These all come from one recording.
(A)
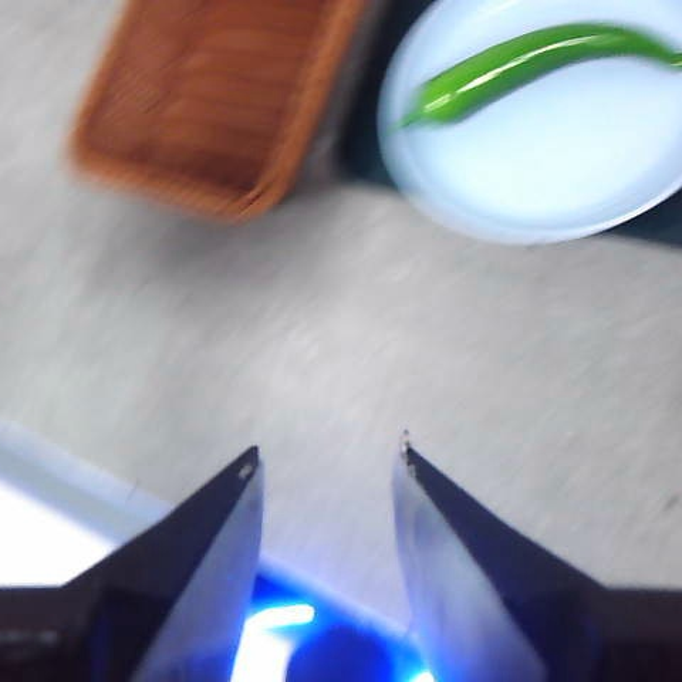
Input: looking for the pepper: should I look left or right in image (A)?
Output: Right
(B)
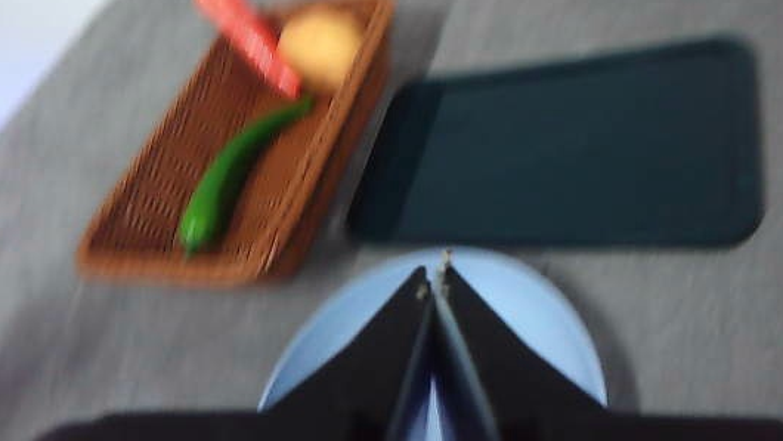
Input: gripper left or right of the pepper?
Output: Right
